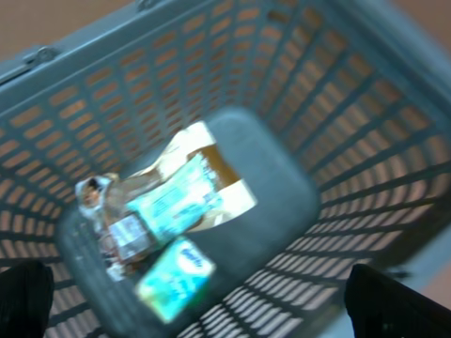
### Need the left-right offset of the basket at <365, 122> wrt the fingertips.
7.1 inches to the right

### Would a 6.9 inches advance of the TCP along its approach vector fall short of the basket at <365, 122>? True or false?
True

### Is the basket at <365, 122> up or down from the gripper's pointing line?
Down

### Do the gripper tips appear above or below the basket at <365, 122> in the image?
Below

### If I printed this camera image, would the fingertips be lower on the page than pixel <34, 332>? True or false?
False

